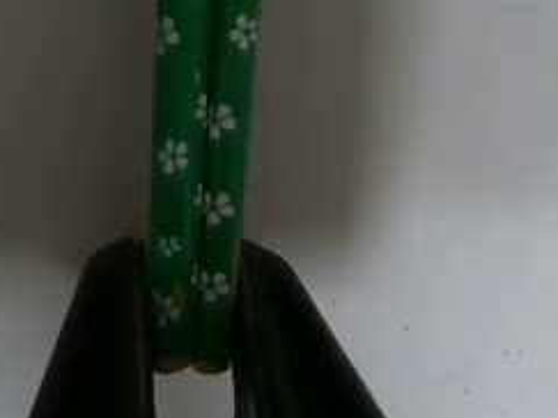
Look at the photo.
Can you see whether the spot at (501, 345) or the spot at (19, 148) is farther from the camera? spot at (501, 345)
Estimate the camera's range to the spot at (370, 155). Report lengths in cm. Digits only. 13.3
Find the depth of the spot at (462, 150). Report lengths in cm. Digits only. 13.7
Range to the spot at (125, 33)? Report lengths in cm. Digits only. 11.8
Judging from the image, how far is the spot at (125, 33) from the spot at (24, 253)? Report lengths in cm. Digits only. 4.1
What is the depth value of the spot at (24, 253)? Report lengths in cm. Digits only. 12.5
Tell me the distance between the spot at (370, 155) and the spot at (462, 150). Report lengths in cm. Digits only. 1.6
